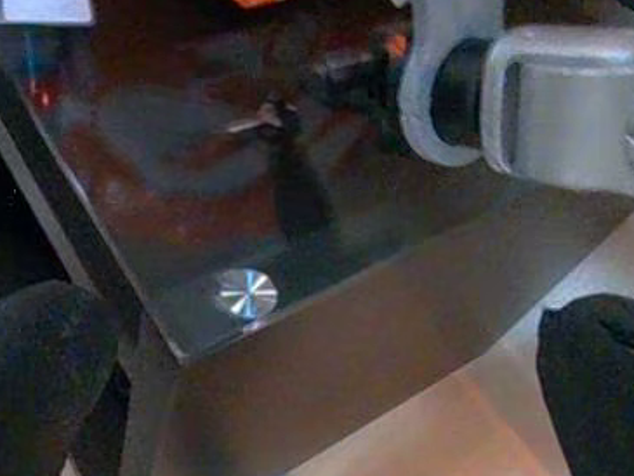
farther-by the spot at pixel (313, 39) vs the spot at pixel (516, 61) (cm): 20.4
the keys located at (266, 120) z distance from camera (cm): 41.2
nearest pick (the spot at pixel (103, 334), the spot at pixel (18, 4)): spot at pixel (103, 334)
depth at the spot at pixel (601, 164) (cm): 24.9
